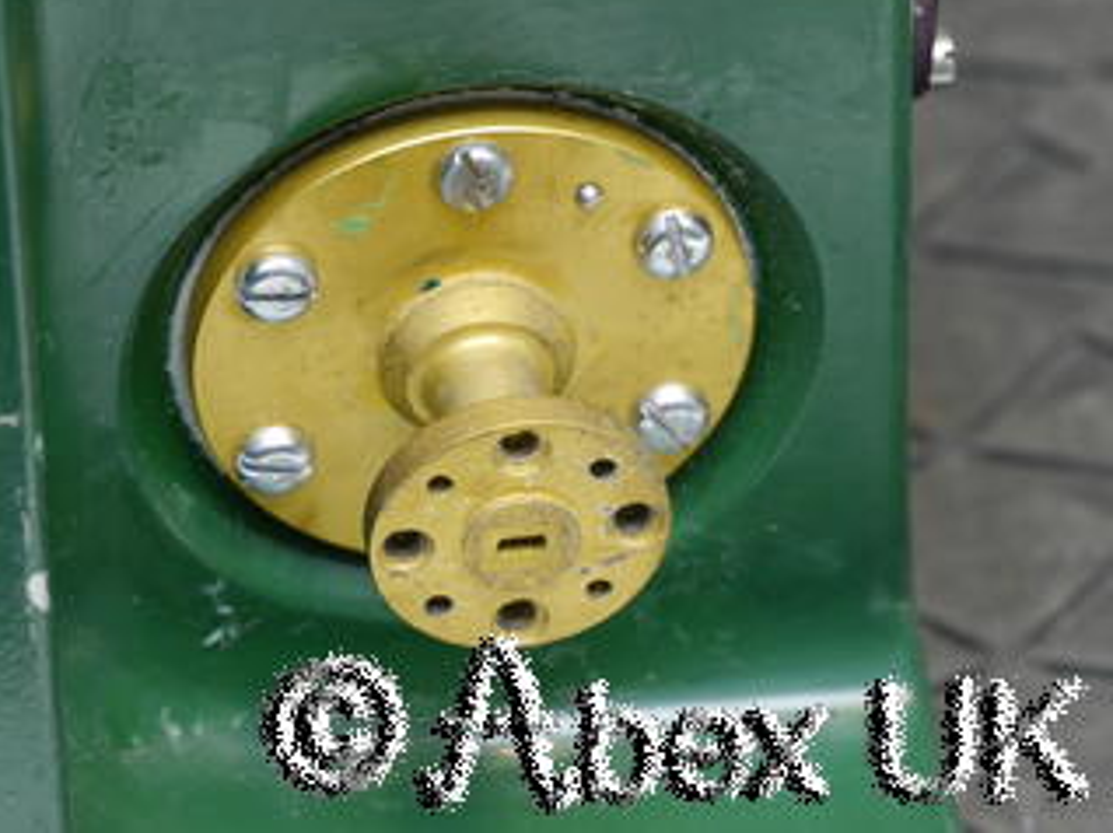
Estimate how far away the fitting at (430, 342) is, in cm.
72.3
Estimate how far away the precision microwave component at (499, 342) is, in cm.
72.3
